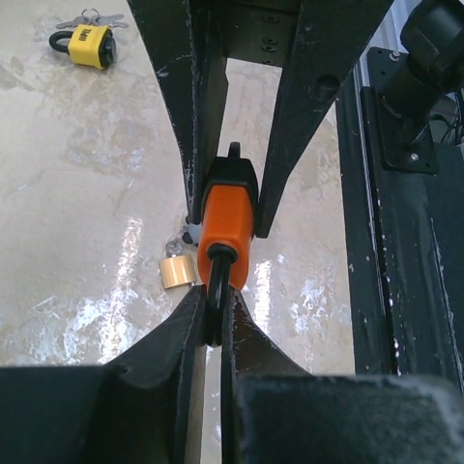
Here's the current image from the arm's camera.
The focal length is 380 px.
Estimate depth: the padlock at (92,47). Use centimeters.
39.7 cm.

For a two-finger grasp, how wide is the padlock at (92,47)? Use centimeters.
4.4 cm.

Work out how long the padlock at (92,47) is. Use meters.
0.072 m.

